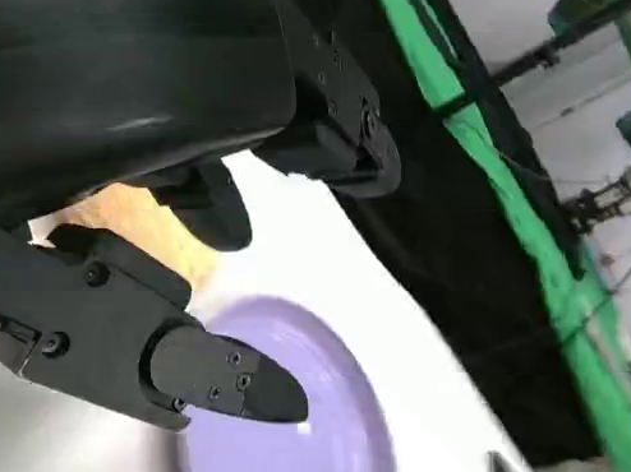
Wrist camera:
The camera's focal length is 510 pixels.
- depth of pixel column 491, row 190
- ~0.854 m
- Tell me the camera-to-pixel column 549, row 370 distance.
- ~0.903 m
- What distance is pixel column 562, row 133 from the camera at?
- ~1.864 m
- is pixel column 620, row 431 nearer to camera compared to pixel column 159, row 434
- nope
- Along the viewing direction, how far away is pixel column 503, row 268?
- ~0.882 m
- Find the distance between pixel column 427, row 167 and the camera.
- ~0.878 m
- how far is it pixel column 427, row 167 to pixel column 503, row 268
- ~0.222 m
